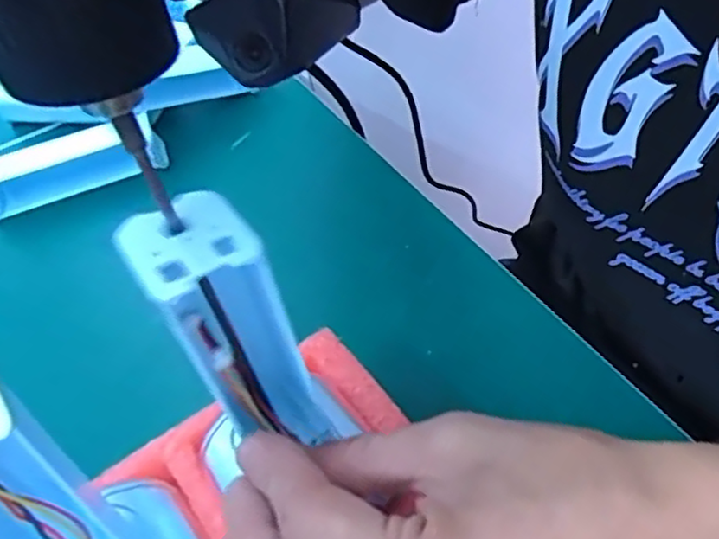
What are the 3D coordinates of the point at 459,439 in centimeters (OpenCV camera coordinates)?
(2.7, 4.5, 17.7)

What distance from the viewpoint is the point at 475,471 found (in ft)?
0.548

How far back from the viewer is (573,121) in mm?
268

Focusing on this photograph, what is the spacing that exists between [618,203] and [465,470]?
15.8cm

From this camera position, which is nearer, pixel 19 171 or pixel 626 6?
pixel 626 6

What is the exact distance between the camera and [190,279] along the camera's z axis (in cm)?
16.2

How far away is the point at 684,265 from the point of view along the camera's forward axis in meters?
0.274

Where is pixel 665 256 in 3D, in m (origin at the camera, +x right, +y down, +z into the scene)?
(0.136, -0.006, 0.277)

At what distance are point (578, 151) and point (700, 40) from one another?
0.070 m

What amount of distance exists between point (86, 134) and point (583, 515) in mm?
381

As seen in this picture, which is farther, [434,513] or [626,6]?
[626,6]

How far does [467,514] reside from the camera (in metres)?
0.155

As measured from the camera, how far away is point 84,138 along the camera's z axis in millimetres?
440

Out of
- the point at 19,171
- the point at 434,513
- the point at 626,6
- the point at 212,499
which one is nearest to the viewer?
the point at 434,513

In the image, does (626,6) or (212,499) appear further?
(212,499)

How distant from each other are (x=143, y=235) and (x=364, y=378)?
0.409 feet

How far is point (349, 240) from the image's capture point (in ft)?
1.115

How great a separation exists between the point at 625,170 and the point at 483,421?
5.61 inches

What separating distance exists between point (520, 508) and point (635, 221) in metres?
0.167

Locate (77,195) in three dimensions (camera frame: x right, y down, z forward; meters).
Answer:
(-0.167, -0.047, 0.456)

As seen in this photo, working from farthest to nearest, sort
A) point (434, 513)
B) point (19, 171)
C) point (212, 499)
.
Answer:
point (19, 171)
point (212, 499)
point (434, 513)

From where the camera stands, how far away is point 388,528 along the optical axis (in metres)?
0.154

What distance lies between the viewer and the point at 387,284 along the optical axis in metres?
0.338
